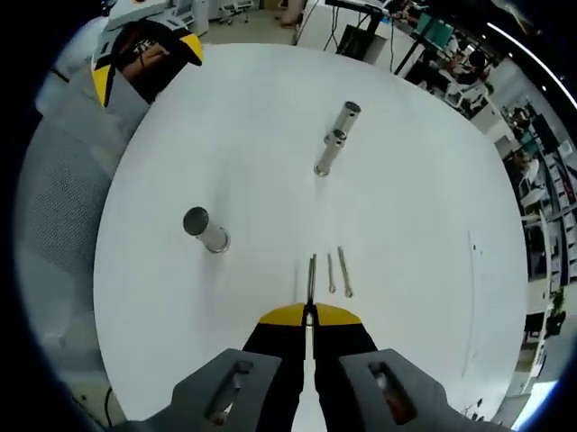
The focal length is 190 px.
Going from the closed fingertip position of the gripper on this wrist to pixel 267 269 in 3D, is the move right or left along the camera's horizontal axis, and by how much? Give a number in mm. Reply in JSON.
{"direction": "left", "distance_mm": 34}

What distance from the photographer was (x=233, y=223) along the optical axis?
0.178 m

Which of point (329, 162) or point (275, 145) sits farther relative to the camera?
point (275, 145)

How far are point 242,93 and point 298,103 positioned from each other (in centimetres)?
9.1

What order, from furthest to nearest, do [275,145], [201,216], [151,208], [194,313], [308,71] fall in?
[308,71]
[275,145]
[151,208]
[194,313]
[201,216]

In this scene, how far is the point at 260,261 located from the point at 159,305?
11.8 centimetres

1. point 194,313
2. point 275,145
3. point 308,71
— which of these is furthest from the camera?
point 308,71

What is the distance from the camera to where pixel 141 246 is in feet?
0.491

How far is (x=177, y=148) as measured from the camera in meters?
0.191

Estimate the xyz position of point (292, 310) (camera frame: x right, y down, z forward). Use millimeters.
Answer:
(-4, 52, 101)

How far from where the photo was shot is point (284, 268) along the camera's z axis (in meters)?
0.174

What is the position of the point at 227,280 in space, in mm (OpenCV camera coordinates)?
(-67, 56, 161)

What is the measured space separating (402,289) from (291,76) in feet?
1.230

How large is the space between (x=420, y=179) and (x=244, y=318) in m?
0.297

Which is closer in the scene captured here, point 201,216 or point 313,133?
point 201,216

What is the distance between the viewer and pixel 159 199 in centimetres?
16.9

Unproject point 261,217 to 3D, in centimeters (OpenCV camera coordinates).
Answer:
(-3.8, -0.2, 18.5)

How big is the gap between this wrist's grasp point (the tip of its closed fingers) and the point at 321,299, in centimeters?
5.0

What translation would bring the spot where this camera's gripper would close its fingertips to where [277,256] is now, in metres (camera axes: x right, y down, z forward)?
(-0.026, -0.027, 0.051)

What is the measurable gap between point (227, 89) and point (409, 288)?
384 mm

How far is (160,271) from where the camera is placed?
0.148 metres

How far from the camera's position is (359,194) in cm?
21.5

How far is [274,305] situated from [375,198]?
0.165 meters

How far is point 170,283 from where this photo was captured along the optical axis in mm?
147

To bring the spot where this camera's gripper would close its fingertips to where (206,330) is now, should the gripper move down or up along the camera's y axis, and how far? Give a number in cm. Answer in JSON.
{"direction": "down", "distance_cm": 4.3}

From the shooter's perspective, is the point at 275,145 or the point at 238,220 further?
the point at 275,145

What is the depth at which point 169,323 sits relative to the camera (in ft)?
0.438
